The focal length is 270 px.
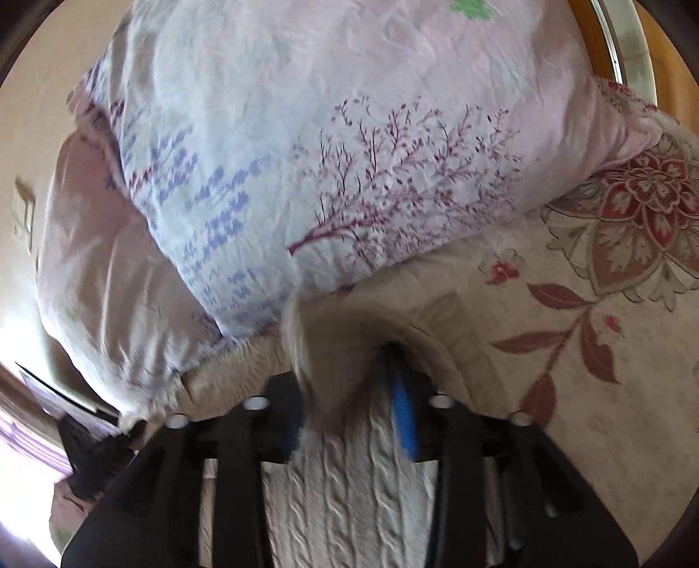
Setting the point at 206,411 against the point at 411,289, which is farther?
the point at 206,411

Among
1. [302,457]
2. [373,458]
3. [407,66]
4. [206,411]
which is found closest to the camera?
[407,66]

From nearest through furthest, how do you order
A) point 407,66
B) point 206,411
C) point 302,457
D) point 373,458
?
point 407,66
point 373,458
point 302,457
point 206,411

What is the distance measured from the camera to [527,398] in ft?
0.326

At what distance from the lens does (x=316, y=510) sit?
0.119 meters

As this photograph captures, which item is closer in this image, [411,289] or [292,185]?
[292,185]

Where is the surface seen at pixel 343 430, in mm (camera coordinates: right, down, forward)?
(-3, 82, 137)

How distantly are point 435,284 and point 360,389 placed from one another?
80 millimetres

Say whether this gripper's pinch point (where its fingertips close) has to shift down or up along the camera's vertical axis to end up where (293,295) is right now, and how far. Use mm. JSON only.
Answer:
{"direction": "up", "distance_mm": 29}

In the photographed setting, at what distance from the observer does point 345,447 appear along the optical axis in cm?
13.1

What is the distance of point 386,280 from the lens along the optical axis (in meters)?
0.194

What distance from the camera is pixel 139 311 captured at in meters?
0.244

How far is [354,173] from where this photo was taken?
5.02 inches

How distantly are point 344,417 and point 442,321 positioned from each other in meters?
0.080

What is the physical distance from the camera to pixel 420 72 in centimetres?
9.3

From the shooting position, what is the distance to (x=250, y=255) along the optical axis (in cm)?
17.0

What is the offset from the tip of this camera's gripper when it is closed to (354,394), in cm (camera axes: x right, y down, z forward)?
(0.2, 2.5, 1.3)

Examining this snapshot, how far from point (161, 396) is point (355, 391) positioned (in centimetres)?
39.9

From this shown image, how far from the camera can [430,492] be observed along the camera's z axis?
9.4 centimetres

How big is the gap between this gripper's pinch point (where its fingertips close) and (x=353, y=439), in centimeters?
4.9

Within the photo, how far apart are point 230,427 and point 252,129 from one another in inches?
5.54

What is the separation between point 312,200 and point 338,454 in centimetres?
14.2

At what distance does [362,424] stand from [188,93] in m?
0.231

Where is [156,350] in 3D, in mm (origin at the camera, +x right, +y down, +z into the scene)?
(-244, 83, 272)

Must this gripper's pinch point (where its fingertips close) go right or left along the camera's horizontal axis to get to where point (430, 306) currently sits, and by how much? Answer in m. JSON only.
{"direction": "right", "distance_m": 0.050}

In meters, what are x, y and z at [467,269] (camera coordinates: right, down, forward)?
(0.074, -0.009, 0.159)

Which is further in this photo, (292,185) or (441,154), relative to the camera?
(292,185)
